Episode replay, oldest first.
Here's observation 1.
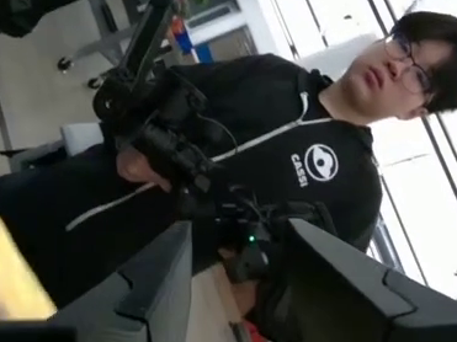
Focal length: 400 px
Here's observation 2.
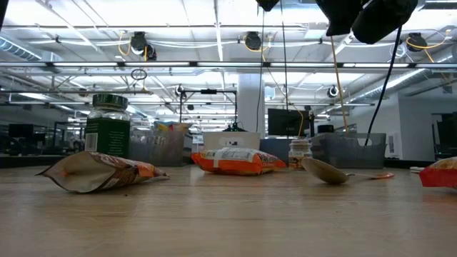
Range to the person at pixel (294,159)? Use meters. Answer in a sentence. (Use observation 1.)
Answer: Measured from the camera, the person at pixel (294,159) is 0.78 m away.
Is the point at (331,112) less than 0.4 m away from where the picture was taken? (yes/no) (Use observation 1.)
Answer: no
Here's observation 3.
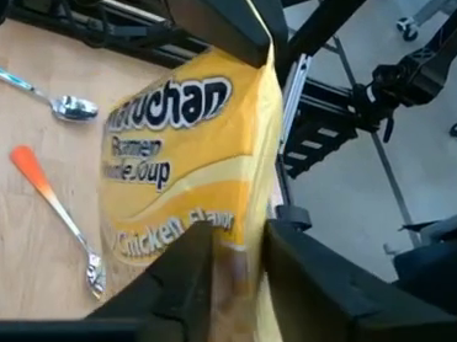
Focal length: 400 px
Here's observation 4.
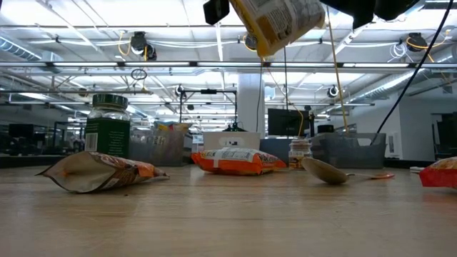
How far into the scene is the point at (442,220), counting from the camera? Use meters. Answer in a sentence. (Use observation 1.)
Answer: The point at (442,220) appears at a camera distance of 4.10 m.
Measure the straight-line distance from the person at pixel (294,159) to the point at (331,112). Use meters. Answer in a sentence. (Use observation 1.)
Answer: The Euclidean distance from the person at pixel (294,159) to the point at (331,112) measures 0.15 m.
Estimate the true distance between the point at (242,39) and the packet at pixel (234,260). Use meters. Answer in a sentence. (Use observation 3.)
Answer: A string stretched from the point at (242,39) to the packet at pixel (234,260) would measure 0.05 m.
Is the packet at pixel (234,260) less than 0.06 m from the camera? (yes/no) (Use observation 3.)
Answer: no
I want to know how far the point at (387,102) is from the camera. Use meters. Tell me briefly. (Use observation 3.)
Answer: The scene depth at the point at (387,102) is 0.74 m.
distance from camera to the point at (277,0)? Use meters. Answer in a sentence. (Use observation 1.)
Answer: The range from the camera to the point at (277,0) is 4.81 m.
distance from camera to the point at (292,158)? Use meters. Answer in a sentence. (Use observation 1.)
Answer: The distance between the camera and the point at (292,158) comes out to 0.78 m.
